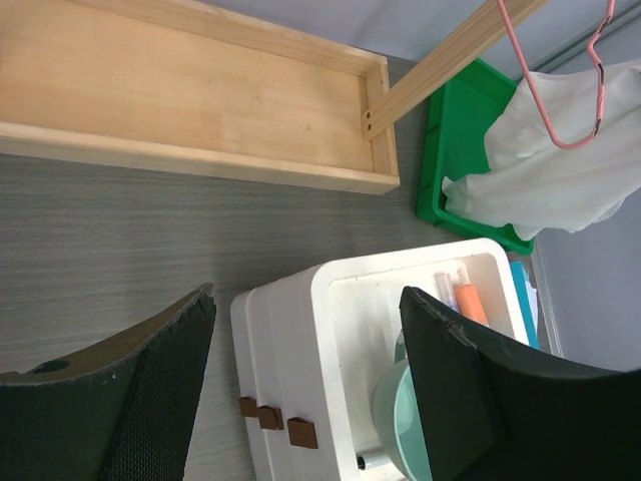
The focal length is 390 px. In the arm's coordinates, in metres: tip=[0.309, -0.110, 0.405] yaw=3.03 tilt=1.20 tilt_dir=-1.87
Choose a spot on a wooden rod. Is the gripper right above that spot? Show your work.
Wooden rod: at (482, 30)
Spot straight below the gripper: (180, 336)
Offset right in the image ~ 0.268 m
Offset up in the image ~ 0.337 m
Image right, in the arm's axes = (cos(yaw), sin(yaw)) = (cos(3.03), sin(3.03)) = (-0.994, 0.111)
Image up, in the arm's axes = (-sin(yaw), cos(yaw)) = (-0.111, -0.994)
Move = offset right * image right + offset up * image up = 0.268 * (-0.994, 0.111) + 0.337 * (-0.111, -0.994) = (-0.304, -0.305) m
Goal = tip + move = (0.309, -0.110) + (-0.304, -0.305) = (0.005, -0.415) m
Length of the move = sqrt((-0.304)**2 + (-0.305)**2) = 0.431 m
Lined up (within 0.02 m)? 0.431 >= 0.02, so no
